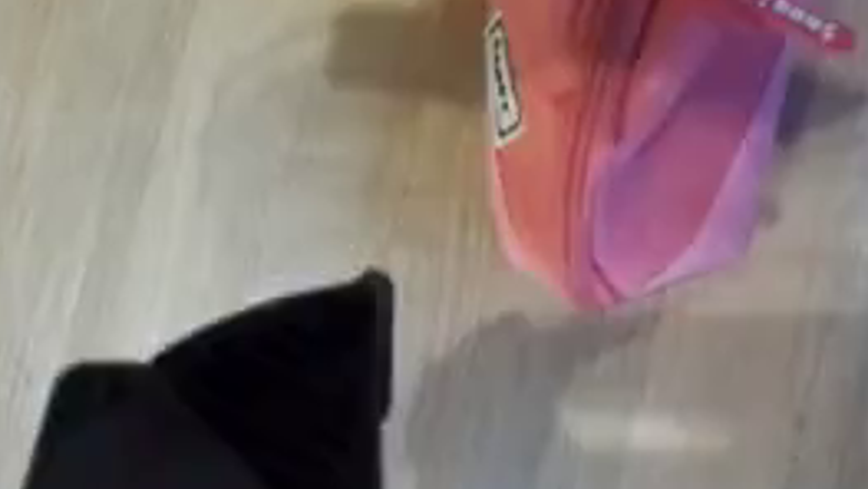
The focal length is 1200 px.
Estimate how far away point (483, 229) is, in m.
0.40
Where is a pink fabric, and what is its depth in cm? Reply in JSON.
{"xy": [648, 21], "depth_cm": 30.7}
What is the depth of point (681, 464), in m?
0.37
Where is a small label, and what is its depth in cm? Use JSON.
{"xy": [509, 127], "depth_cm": 34.4}
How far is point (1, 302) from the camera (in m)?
0.43
